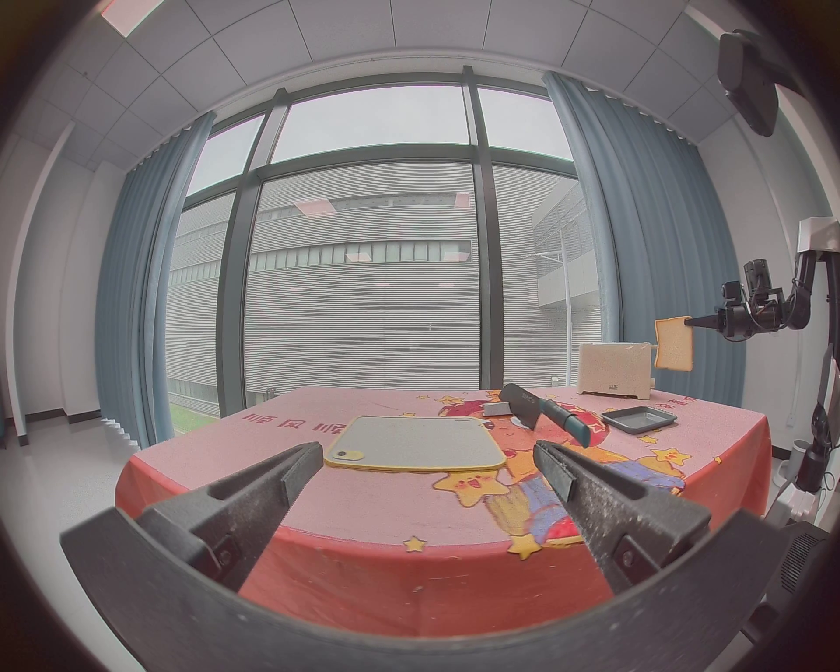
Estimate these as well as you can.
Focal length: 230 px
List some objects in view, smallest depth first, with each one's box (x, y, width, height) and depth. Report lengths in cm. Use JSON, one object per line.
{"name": "white cutting board", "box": [325, 416, 181, 56], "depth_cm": 33.8}
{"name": "beige toaster", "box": [577, 343, 79, 56], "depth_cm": 53.3}

